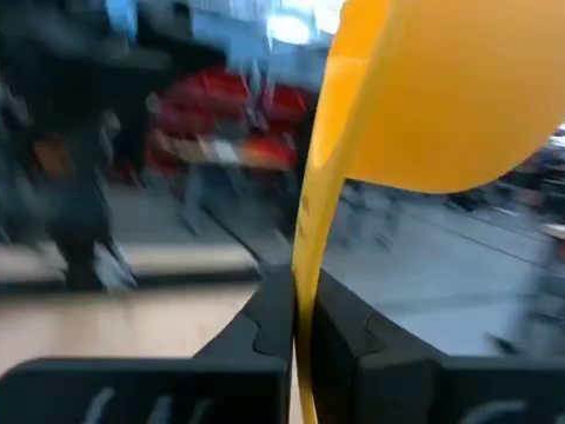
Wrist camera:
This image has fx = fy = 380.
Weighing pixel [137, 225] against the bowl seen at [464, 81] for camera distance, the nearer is the bowl seen at [464, 81].
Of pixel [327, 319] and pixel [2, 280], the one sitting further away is pixel [2, 280].
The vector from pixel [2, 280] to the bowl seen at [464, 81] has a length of 64.4 cm.
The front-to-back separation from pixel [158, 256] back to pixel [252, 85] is 314.9 cm.
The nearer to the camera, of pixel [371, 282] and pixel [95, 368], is pixel [95, 368].
